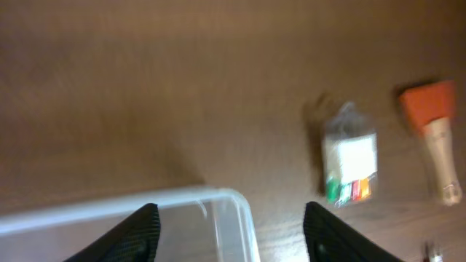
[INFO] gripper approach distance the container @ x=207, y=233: 0.12 m
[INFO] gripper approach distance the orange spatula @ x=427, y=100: 0.28 m
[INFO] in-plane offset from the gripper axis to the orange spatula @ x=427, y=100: 0.30 m right and 0.05 m down
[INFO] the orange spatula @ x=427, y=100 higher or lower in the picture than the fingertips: higher
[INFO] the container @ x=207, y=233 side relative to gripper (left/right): left
